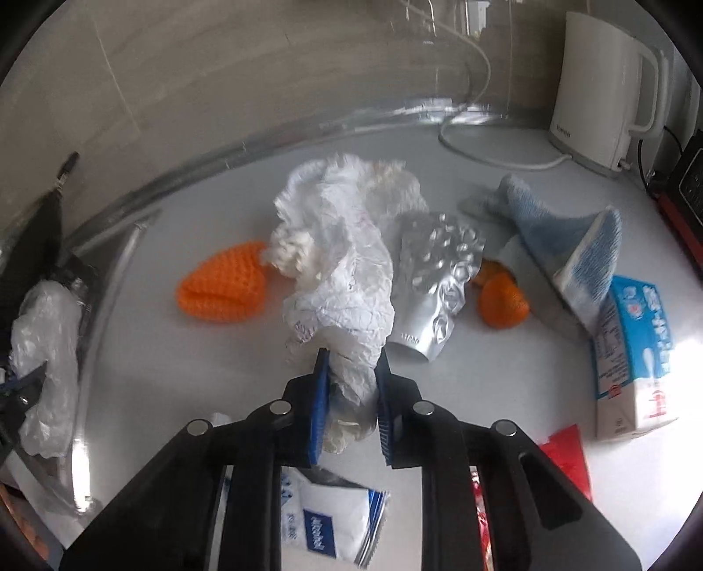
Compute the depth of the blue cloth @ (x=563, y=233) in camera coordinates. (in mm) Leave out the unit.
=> 136
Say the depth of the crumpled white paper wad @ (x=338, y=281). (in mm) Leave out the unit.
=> 105
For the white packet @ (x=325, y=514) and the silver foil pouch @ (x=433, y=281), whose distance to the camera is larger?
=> silver foil pouch
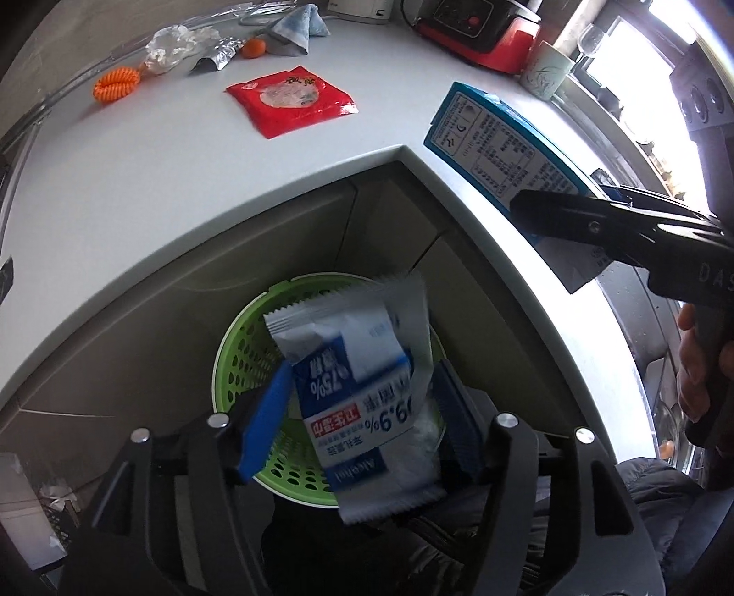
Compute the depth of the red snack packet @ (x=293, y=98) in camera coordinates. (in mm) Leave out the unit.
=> 208
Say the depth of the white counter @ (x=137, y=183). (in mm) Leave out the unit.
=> 153
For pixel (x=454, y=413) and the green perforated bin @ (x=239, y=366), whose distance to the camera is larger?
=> green perforated bin @ (x=239, y=366)
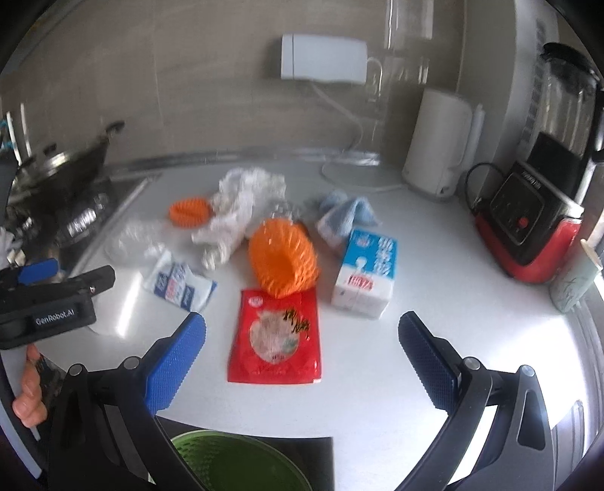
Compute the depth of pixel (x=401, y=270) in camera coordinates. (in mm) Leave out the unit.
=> 314
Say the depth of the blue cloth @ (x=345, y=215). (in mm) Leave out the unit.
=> 302
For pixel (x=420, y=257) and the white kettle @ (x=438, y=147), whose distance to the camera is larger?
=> white kettle @ (x=438, y=147)
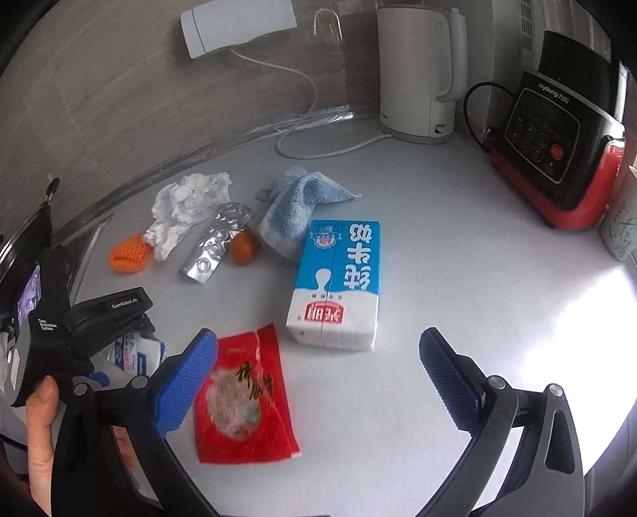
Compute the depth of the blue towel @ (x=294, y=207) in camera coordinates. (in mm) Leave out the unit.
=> 213
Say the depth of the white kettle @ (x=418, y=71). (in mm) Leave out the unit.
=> 265
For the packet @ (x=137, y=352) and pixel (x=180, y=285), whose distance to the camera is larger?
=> pixel (x=180, y=285)
